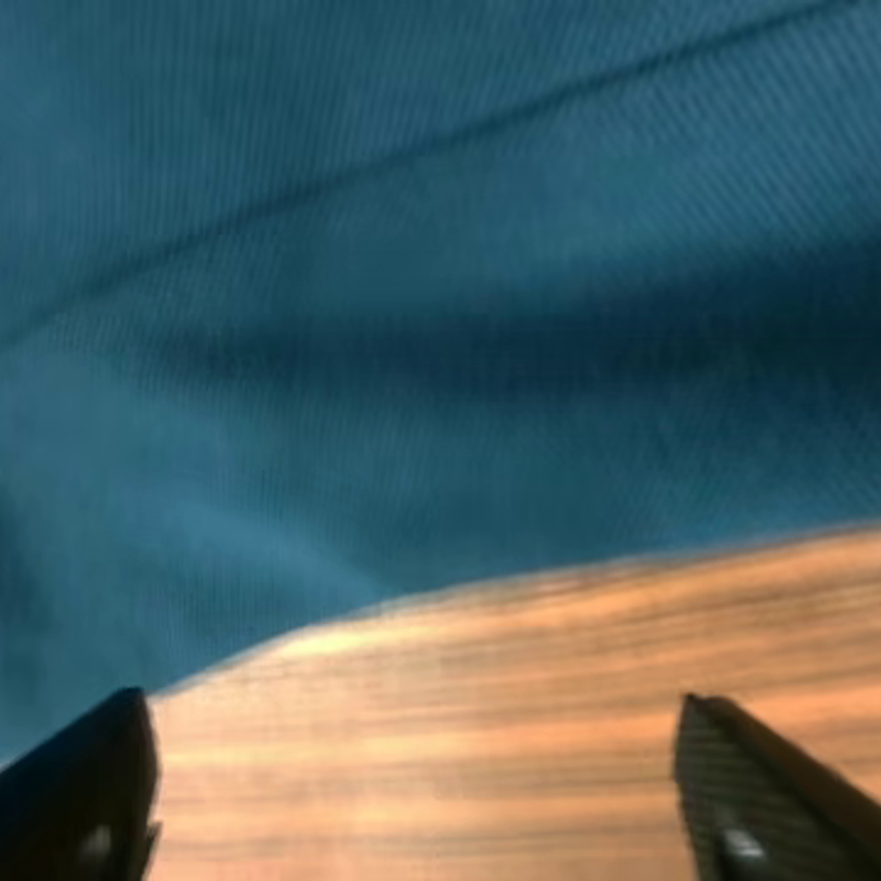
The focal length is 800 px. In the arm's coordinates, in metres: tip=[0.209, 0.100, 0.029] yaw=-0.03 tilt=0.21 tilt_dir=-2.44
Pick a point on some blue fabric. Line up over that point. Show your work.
Blue fabric: pixel (226, 319)
Going straight down, the gripper lands at: (471, 527)
Offset right in the picture: about -0.039 m
Offset up in the picture: about 0.031 m
Picture right, in the arm's axes = (cos(yaw), sin(yaw)) = (cos(-0.03), sin(-0.03)) = (1.000, -0.030)
Picture up, in the arm's axes = (-sin(yaw), cos(yaw)) = (0.030, 1.000)
Move = offset right * picture right + offset up * picture up = -0.039 * (1.000, -0.030) + 0.031 * (0.030, 1.000) = (-0.038, 0.032) m
New position = tip + move = (0.209, 0.100) + (-0.038, 0.032) = (0.171, 0.132) m
Distance to move = sqrt((-0.038)^2 + 0.032^2) = 0.050 m
Lined up before moving (within 0.02 m)? 0.050 >= 0.02, so no
